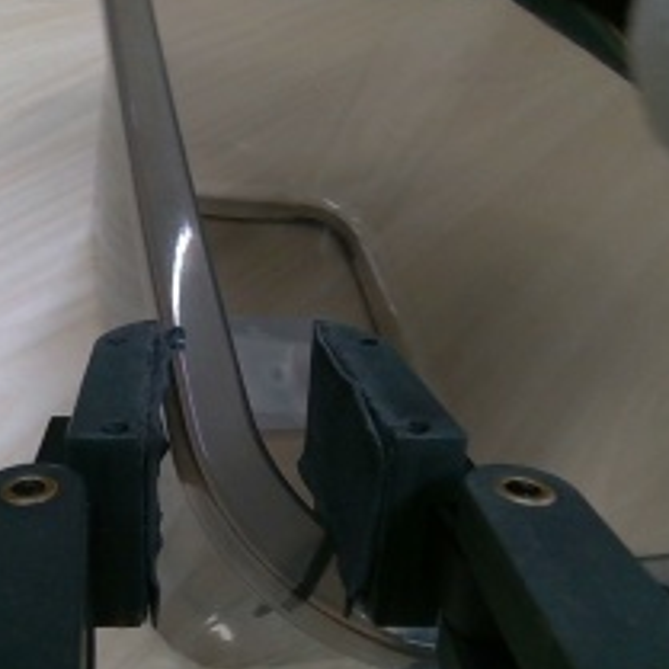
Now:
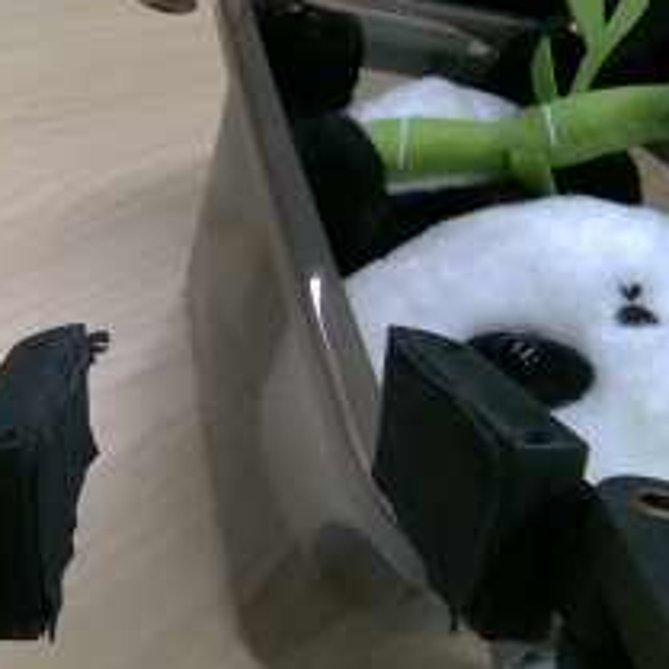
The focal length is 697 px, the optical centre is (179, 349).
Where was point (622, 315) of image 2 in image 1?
moved
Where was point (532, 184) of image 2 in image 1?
moved
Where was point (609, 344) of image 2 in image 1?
moved
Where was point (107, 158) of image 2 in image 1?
[5, 90]
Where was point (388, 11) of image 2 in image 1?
out of view
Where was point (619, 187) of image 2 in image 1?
moved
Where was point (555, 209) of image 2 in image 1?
moved
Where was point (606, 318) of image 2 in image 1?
moved
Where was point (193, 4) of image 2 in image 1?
out of view
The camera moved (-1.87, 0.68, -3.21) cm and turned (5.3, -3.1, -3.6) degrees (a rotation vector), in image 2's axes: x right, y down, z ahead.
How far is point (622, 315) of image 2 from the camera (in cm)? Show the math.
Same point in image 1: it moved, so can't triangulate
Estimated depth ≈ 15.6 cm
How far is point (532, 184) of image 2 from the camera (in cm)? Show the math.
Same point in image 1: it moved, so can't triangulate
Estimated depth ≈ 20.7 cm
